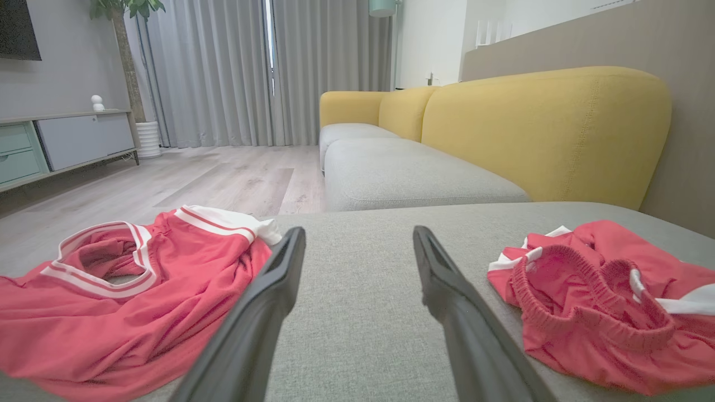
Operator: what is distance of pixel (125, 103) to the camera
Report lengths in m.
Robot: about 2.79 meters
Operator: Now find how far pixel (344, 15) is from pixel (358, 117). Report lengths in m.
Robot: about 1.47 meters
Operator: What distance separates pixel (57, 136) from the camera in m?
Robot: about 1.65 meters
Operator: From this vantage point, how far off is pixel (265, 173) in m?
Robot: about 2.28 meters
Operator: Which is the closer of the two, pixel (358, 117) or pixel (467, 20)?
Robot: pixel (467, 20)
